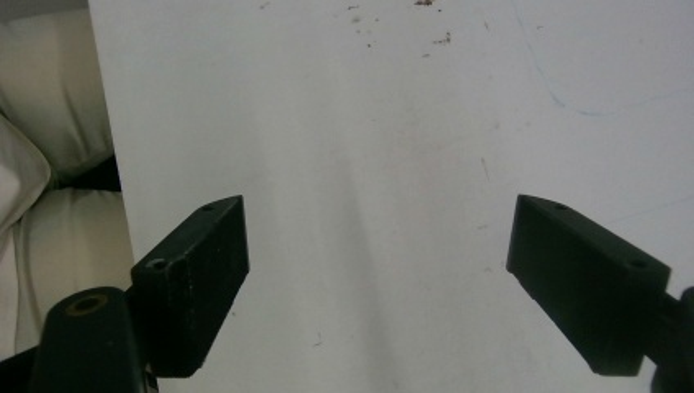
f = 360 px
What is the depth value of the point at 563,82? 24.7 centimetres
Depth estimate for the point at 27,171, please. 32.1 centimetres
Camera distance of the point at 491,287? 22.3 centimetres
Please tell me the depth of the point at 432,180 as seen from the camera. 23.4 centimetres
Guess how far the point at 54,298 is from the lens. 31.2 centimetres
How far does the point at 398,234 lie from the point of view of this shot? 22.8 centimetres
